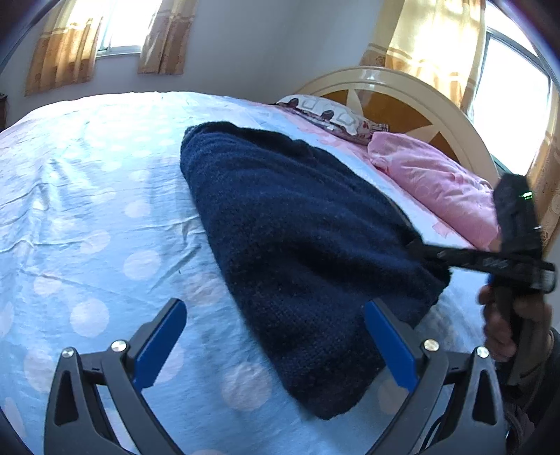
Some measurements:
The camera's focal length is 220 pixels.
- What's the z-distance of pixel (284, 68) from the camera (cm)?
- ~158.0 centimeters
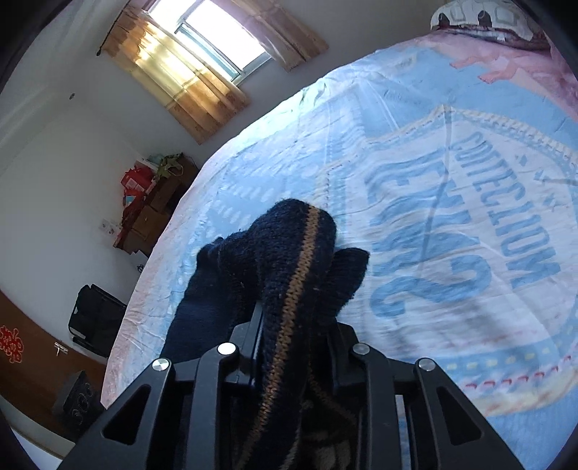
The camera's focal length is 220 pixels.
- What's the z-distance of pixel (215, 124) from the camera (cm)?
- ~182.8 centimeters
